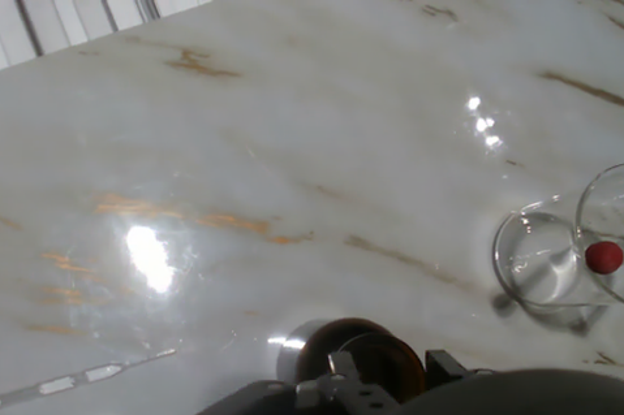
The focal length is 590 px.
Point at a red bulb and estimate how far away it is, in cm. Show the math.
Position in the image: (603, 254)
Edges: (604, 241), (604, 273)
Span in the image = 273 - 241 = 32 px
Actual span ≈ 1.4 cm
Distance = focal length * actual span / span in the image = 590 * 1.4 / 32 = 25.8 cm
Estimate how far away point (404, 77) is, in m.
0.379
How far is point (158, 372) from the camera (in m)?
0.326
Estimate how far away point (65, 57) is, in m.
0.344
